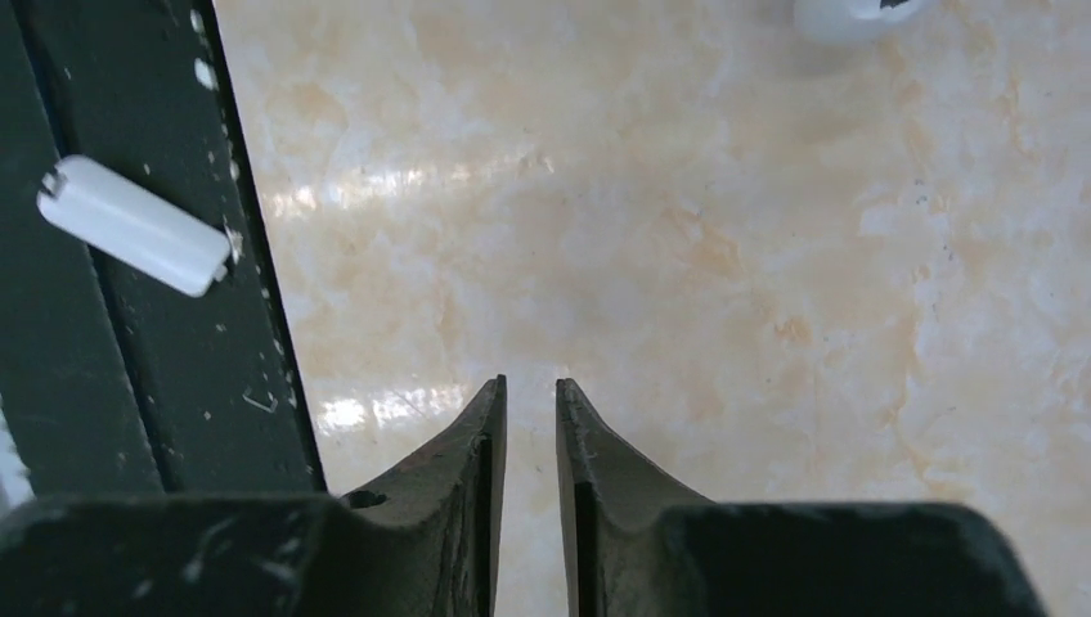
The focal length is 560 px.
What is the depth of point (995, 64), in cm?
21.5
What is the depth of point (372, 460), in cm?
24.1
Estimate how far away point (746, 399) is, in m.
0.240
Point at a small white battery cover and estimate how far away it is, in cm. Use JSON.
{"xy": [93, 202], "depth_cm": 20.1}
